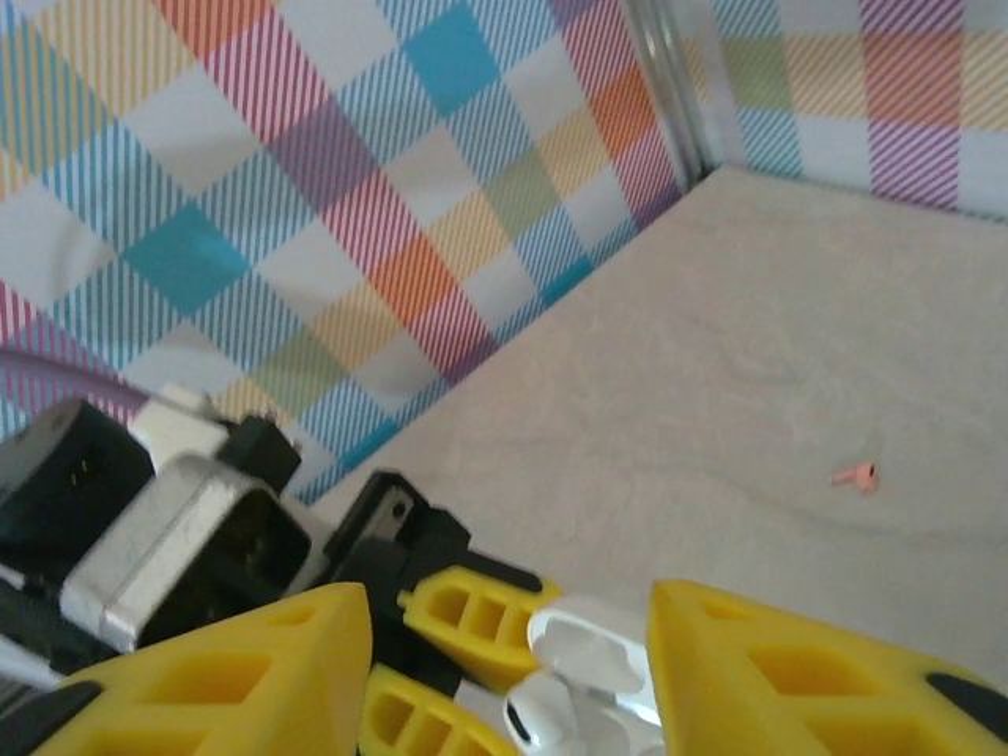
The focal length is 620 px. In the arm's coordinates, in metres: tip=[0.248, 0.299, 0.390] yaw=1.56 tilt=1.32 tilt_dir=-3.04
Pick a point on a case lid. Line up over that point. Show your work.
Case lid: pixel (591, 638)
Spot straight below the gripper: (633, 747)
Error right in the picture ~ -0.003 m
Error up in the picture ~ 0.019 m
Picture right, in the arm's axes = (cos(yaw), sin(yaw)) = (cos(1.56), sin(1.56)) = (0.011, 1.000)
Picture up, in the arm's axes = (-sin(yaw), cos(yaw)) = (-1.000, 0.011)
Move = error right * picture right + error up * picture up = -0.003 * (0.011, 1.000) + 0.019 * (-1.000, 0.011) = (-0.019, -0.003) m
Target = tip + move = (0.248, 0.299) + (-0.019, -0.003) = (0.229, 0.296) m
Length of the move = sqrt((-0.019)**2 + (-0.003)**2) = 0.019 m
Already lined up (within 0.02 m)? 0.019 < 0.02, so yes
